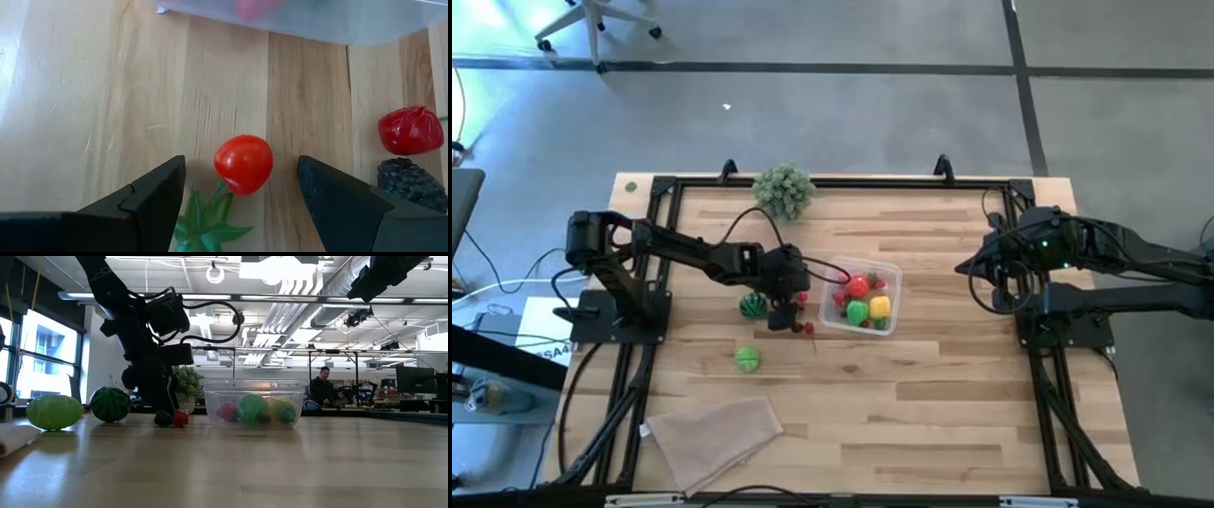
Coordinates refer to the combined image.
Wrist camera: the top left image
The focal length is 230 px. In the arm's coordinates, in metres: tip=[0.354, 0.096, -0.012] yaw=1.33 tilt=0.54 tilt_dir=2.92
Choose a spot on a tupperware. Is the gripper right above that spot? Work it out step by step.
Tupperware: pixel (301, 16)
Going straight down, the gripper lands at: (247, 167)
Error right in the picture ≈ 0.032 m
Error up in the picture ≈ 0.083 m
Picture right, in the arm's axes = (cos(yaw), sin(yaw)) = (cos(1.33), sin(1.33)) = (0.238, 0.971)
Picture up, in the arm's axes = (-sin(yaw), cos(yaw)) = (-0.971, 0.238)
Move = error right × picture right + error up × picture up = 0.032 × (0.238, 0.971) + 0.083 × (-0.971, 0.238) = (-0.073, 0.051) m
New position = tip + move = (0.354, 0.096) + (-0.073, 0.051) = (0.281, 0.147) m
Length of the move = √((-0.073)² + 0.051²) = 0.089 m
Lined up (within 0.02 m)? 0.089 ≥ 0.02, so no
